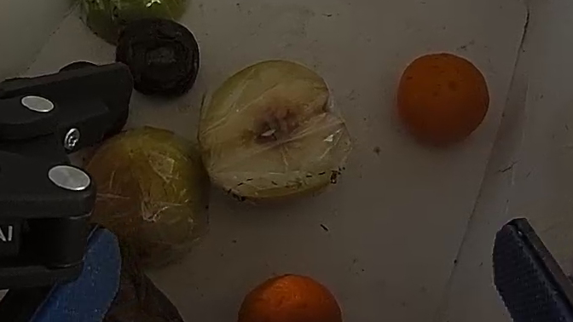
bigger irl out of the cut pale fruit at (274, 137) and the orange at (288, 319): the cut pale fruit
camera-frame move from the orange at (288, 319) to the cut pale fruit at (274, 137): 0.7 cm to the left, 6.2 cm up and 3.6 cm forward
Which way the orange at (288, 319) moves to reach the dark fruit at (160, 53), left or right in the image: left.
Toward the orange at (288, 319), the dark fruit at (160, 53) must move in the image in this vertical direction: down.
